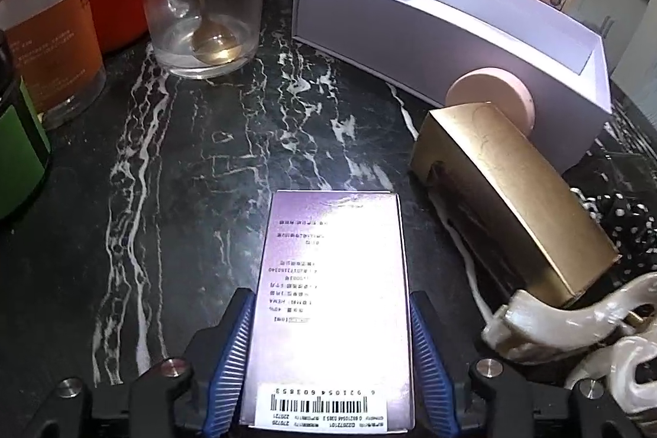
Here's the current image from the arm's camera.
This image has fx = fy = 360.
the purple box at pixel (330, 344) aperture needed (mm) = 48
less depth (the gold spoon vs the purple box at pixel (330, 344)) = purple box
